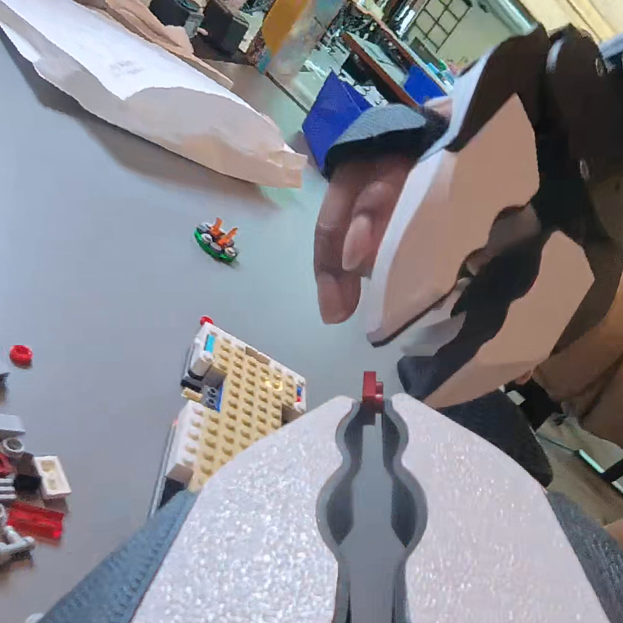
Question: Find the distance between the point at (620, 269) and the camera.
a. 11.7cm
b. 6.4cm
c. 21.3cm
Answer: c

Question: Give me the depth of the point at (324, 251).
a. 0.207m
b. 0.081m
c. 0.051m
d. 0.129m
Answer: a

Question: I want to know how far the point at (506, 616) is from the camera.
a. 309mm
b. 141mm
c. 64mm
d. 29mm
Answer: c

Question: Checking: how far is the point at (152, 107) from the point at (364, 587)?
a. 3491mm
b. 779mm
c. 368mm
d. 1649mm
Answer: c

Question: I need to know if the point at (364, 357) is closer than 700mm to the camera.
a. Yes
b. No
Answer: a

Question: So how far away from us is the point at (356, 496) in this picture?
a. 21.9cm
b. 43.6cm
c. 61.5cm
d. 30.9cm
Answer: d

